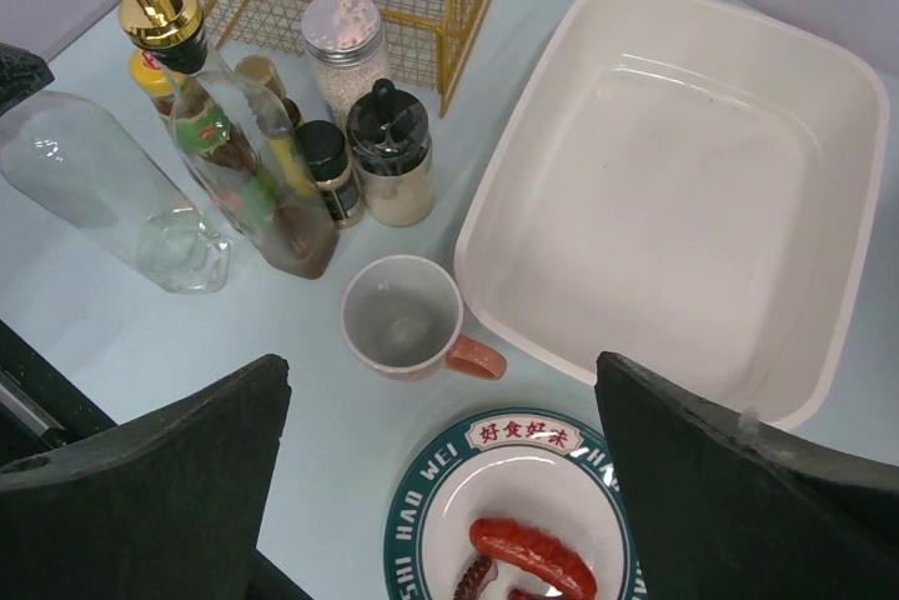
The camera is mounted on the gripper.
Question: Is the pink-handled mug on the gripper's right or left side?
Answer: Left

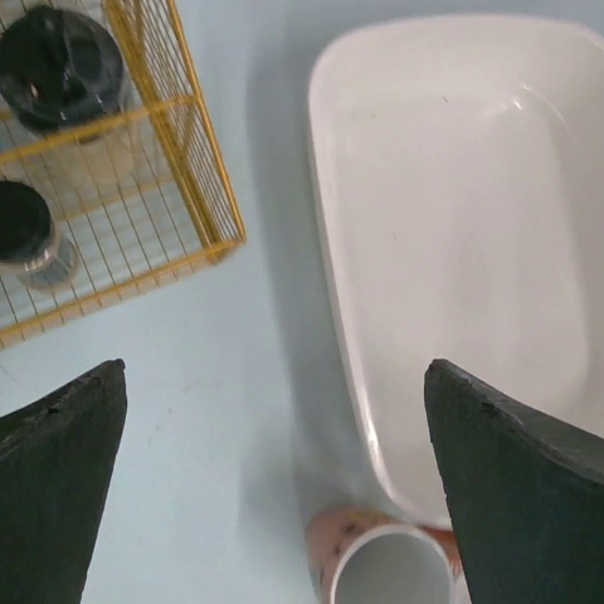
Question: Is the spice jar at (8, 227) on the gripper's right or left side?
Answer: Left

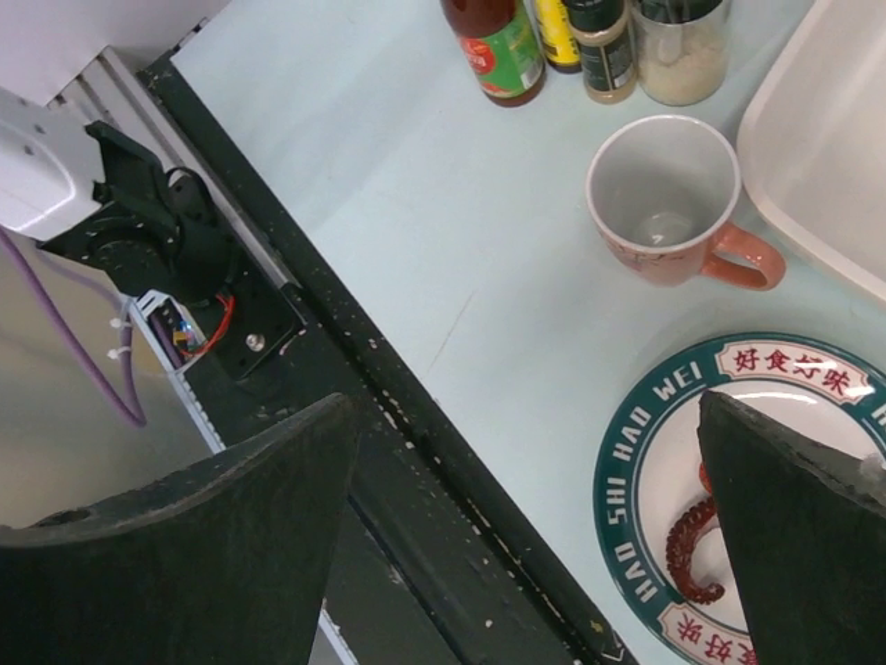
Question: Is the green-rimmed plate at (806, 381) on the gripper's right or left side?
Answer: Right

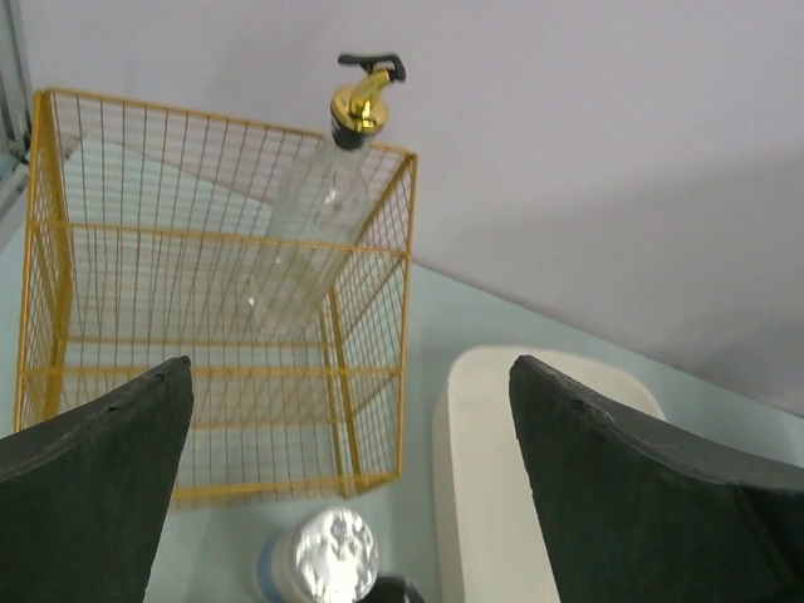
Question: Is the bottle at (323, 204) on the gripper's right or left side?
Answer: Left

